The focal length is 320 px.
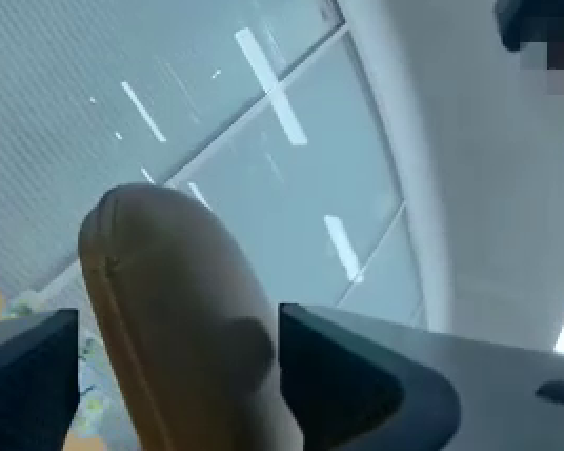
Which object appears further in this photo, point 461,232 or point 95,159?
point 461,232

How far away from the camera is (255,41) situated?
1.00m

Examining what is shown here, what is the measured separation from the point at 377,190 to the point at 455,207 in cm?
138.8

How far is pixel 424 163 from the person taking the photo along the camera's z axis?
2.18 meters

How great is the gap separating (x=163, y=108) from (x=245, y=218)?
1.587 feet

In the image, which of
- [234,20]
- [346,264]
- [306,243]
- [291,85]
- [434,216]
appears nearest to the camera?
[234,20]

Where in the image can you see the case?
(182,342)

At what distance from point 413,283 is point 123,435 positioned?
2.14 m

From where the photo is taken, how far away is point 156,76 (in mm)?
788

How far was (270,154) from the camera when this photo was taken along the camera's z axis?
1154 mm

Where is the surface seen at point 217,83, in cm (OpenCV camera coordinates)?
(-19.1, -45.4, 93.5)

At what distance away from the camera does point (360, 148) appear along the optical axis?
158.3cm

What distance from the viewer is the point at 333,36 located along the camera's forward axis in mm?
1282

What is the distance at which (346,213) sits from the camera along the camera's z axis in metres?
1.59

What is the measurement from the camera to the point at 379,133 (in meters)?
1.70

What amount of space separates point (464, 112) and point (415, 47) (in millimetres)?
659

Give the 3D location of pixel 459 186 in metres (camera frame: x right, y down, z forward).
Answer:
(1.481, -0.271, 2.625)

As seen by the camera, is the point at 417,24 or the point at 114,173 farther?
the point at 417,24
